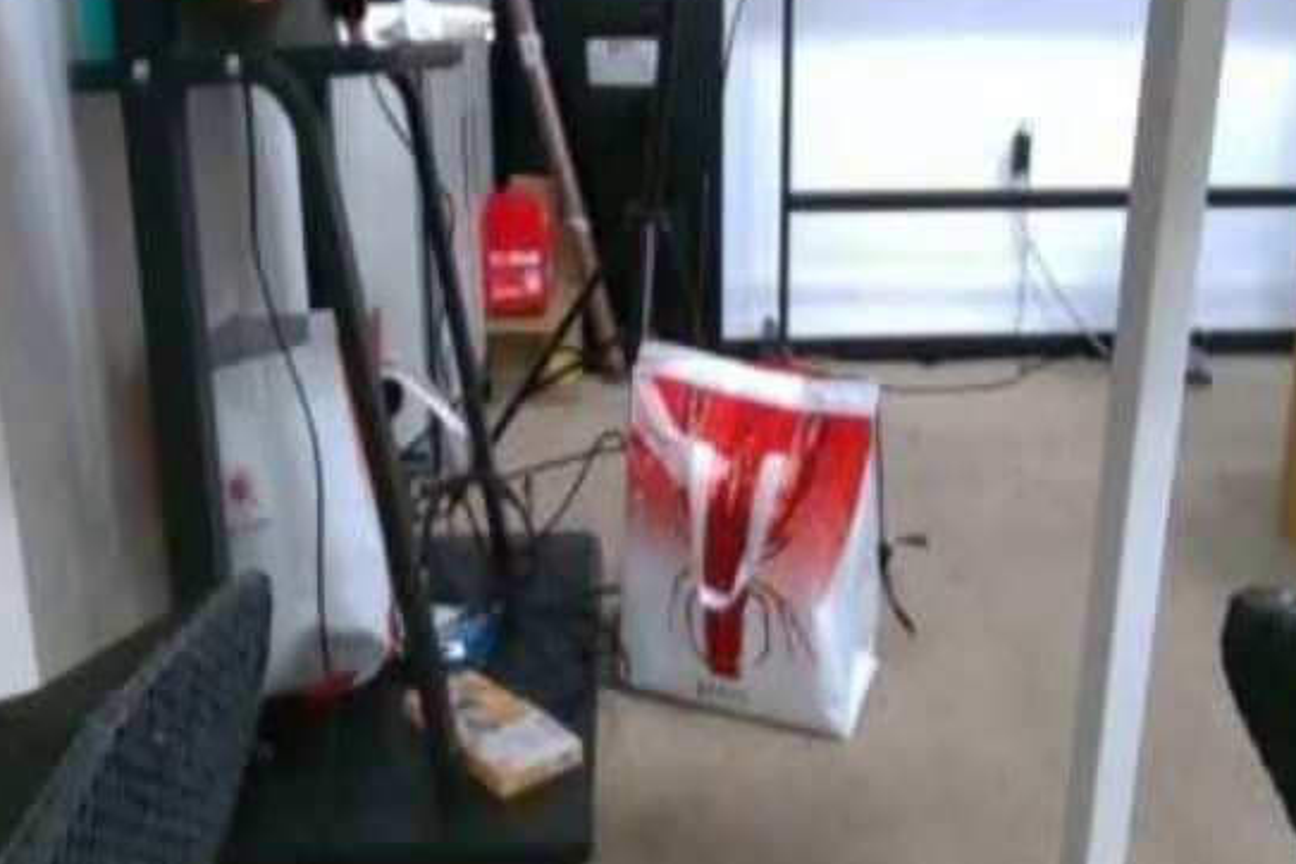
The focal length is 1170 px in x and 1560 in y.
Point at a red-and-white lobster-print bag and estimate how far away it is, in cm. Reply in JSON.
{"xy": [755, 457], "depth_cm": 128.6}
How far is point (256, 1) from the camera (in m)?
0.918
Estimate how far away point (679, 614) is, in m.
1.354
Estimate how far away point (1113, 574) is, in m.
0.781
